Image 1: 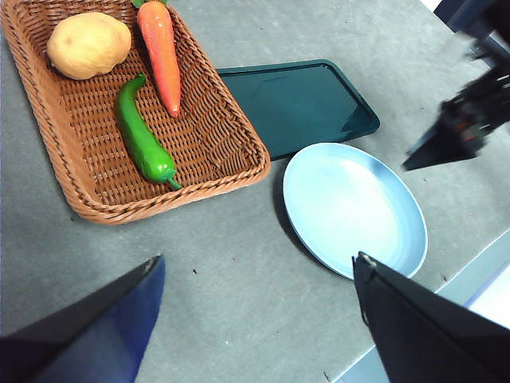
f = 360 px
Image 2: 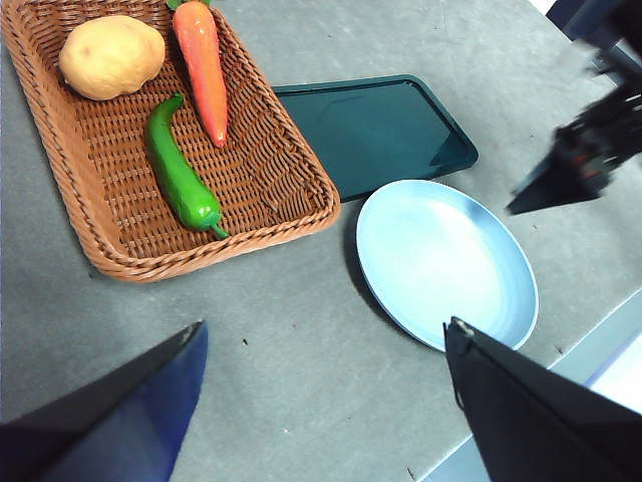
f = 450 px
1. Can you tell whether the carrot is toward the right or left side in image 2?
Left
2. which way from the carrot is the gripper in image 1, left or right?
Right
